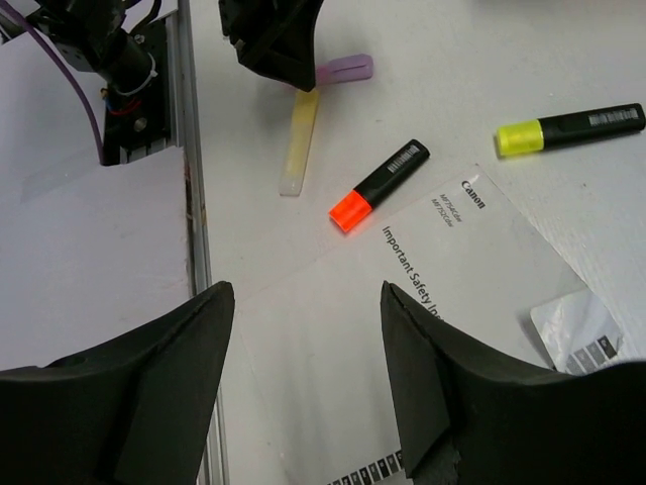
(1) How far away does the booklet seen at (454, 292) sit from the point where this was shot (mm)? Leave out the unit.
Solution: 305
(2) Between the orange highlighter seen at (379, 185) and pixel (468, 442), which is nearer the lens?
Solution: pixel (468, 442)
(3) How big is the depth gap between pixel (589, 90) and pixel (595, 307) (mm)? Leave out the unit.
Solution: 94
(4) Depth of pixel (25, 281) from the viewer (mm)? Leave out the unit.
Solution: 487
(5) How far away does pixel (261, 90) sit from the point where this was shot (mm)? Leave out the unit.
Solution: 457
